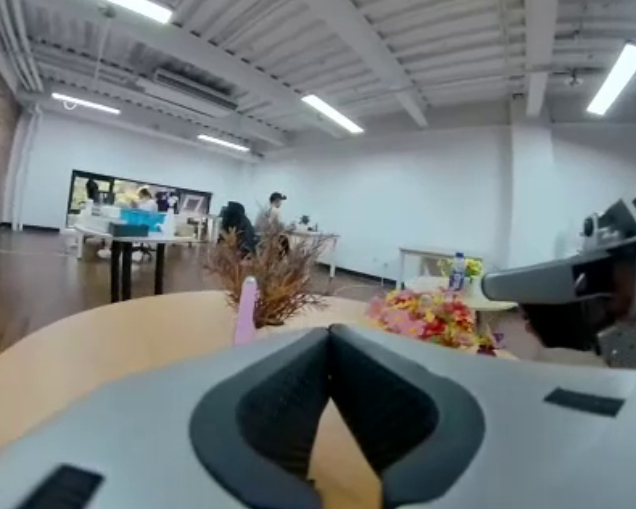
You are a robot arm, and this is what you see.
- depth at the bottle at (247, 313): 0.8 ft
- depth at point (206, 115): 14.0 ft
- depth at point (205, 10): 5.6 ft
